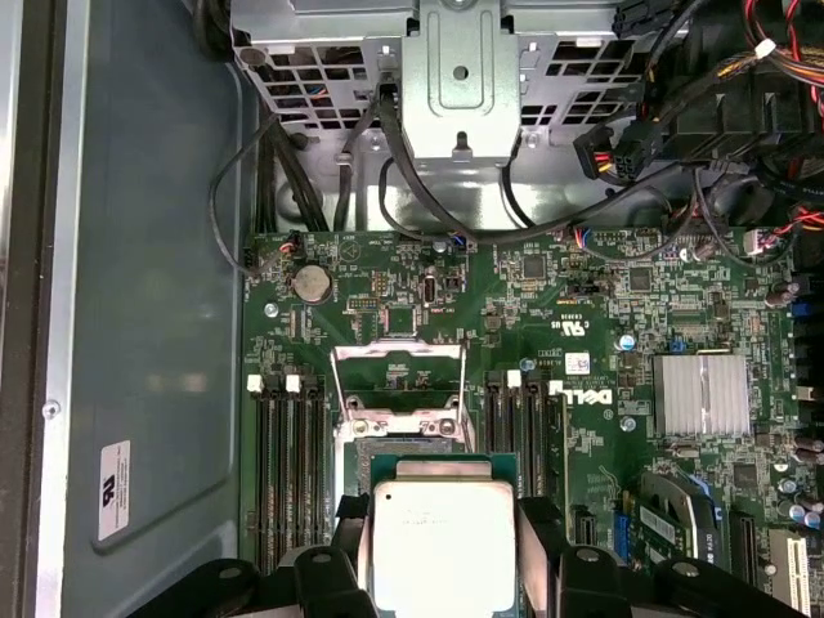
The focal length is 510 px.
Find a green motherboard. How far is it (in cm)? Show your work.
Position in the image: (533, 348)
Endpoints: (245, 392), (797, 419)
Size in pixels = √((797 − 245)² + (419 − 392)²) = 553 px
Real size ≈ 29.4 cm
Distance from the camera = focal length × real size ÷ size in pixels = 510 × 29.4 ÷ 553 = 27.1 cm
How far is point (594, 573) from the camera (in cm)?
9.9
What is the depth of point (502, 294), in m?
0.28
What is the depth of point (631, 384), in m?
0.27
